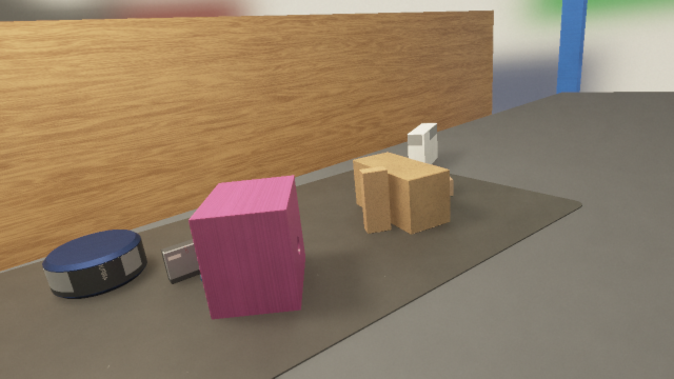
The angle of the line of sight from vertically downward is 72°.
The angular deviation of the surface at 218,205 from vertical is 90°.
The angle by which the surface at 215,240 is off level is 90°.
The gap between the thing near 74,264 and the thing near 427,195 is 10.0 inches.
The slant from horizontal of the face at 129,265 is 90°.
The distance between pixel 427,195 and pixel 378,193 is 2.0 inches.
